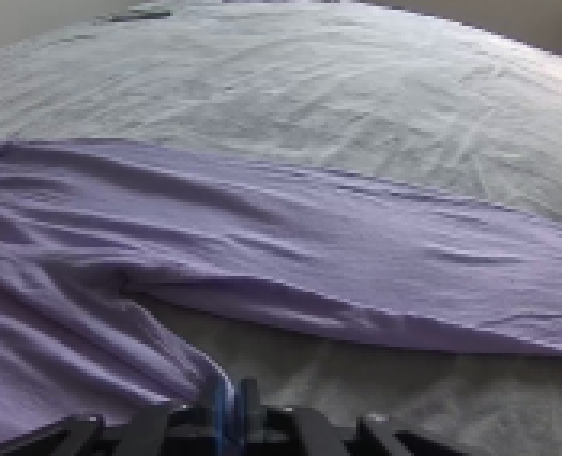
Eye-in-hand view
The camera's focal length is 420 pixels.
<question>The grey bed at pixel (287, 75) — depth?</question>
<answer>0.493 metres</answer>
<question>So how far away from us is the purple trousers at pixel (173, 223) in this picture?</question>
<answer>0.241 metres</answer>
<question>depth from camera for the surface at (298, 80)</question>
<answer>0.477 metres</answer>
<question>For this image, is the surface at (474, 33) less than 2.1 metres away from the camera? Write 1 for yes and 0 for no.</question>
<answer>1</answer>
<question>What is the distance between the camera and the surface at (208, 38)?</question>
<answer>0.696 metres</answer>
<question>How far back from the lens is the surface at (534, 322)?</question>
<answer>0.192 metres</answer>
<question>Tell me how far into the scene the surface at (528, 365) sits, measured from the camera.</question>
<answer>0.172 metres</answer>
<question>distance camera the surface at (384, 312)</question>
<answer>0.189 metres</answer>
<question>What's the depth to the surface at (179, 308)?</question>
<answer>0.193 metres</answer>
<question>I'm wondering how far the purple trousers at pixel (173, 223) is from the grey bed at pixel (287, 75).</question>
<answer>0.320 metres</answer>
